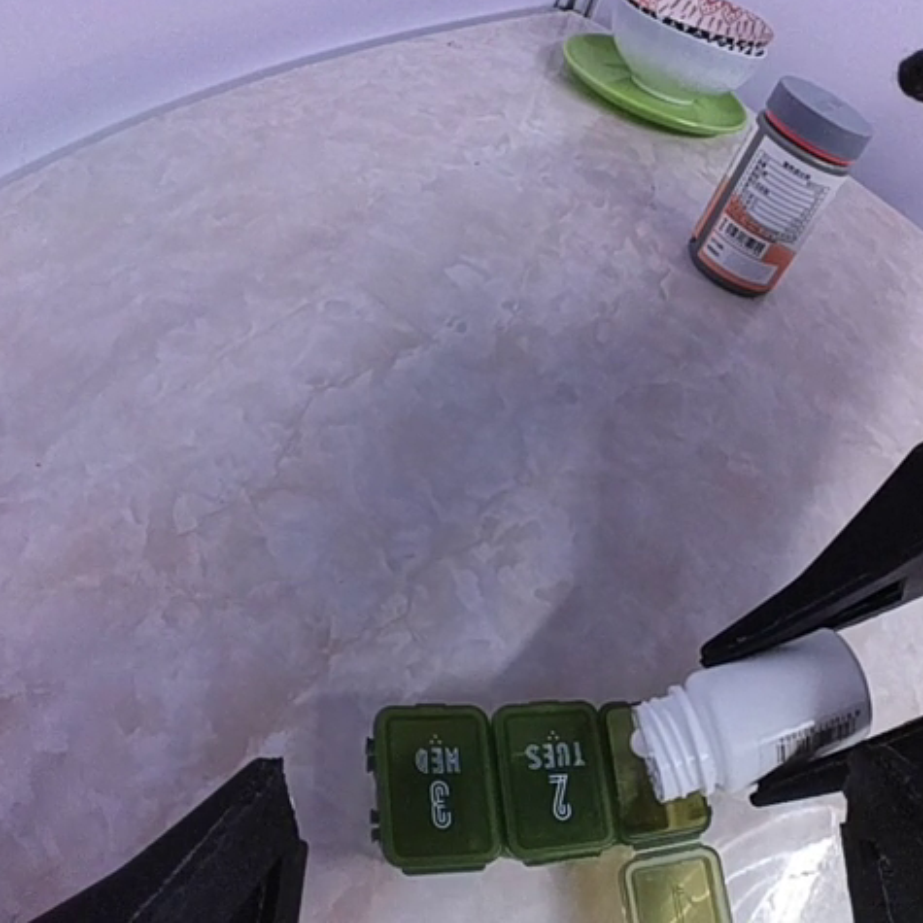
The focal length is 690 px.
Input: Along the viewing direction, how far away is the grey cap near x=813, y=115? A rough figure will do.
Output: approximately 265 millimetres
Input: Quick one: depth of the green pill organizer near x=541, y=786? A rough figure will do.
Output: approximately 155 millimetres
Input: Which way is the grey cap near x=813, y=115 from the gripper, left or right?
Output: right
Input: Does pointing the jaws straight at the grey cap near x=813, y=115 require an upward or a downward shift in the gripper camera image?
Output: up
Input: How far sideways must you move the gripper to be aligned with the green pill organizer near x=541, y=786? A rough figure will do.
Output: left 6 millimetres
